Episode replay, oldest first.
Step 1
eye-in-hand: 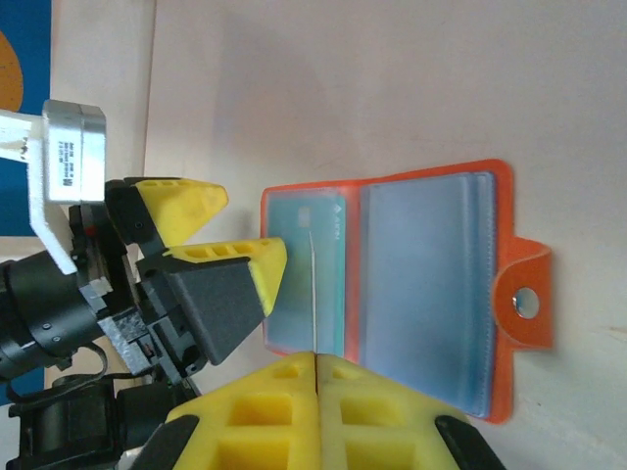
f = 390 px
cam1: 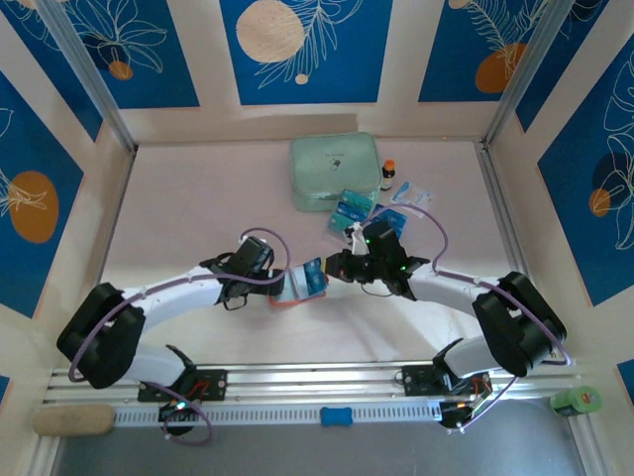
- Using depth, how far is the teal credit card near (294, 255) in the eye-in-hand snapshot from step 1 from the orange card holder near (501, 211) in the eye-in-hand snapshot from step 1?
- 14.0 cm.
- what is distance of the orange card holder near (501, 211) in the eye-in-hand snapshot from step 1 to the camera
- 14.7 cm.
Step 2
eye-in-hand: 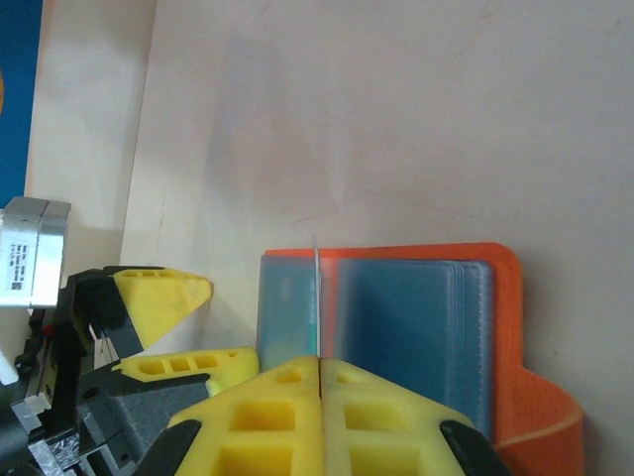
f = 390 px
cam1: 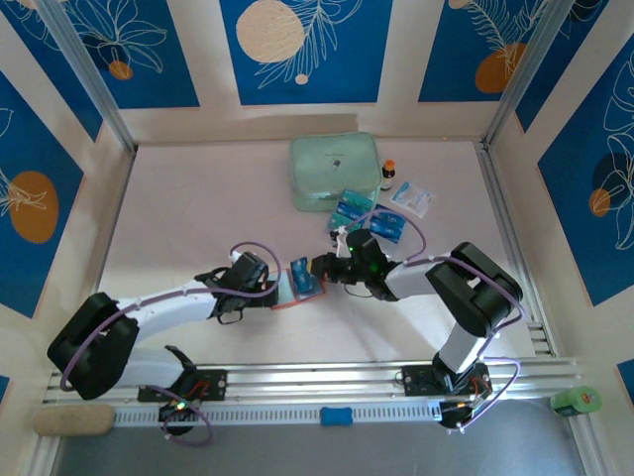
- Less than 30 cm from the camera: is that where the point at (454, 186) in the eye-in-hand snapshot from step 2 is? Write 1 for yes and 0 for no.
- 1
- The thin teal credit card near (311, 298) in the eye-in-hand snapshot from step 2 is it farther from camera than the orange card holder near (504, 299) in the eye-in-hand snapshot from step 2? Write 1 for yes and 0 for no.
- 1
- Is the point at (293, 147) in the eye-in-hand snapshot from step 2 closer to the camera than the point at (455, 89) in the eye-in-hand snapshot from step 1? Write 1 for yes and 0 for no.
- 0
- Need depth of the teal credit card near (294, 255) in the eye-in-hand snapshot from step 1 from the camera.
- 25.7 cm.
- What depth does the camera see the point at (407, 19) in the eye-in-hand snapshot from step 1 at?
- 18.6 cm.
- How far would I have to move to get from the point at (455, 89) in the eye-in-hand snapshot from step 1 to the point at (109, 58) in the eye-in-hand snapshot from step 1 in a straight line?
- 60.7 cm.
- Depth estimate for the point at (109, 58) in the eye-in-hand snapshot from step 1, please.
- 59.1 cm.
